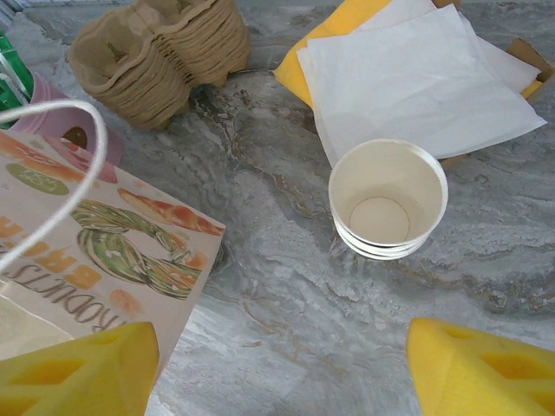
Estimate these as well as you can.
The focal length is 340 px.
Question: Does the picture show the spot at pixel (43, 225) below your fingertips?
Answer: no

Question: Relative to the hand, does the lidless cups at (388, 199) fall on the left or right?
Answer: right

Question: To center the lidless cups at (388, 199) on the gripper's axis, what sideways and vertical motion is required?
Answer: right by 4.6 in, down by 2.9 in

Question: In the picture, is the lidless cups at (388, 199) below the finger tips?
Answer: no

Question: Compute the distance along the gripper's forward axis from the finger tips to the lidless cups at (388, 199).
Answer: 10.2 in

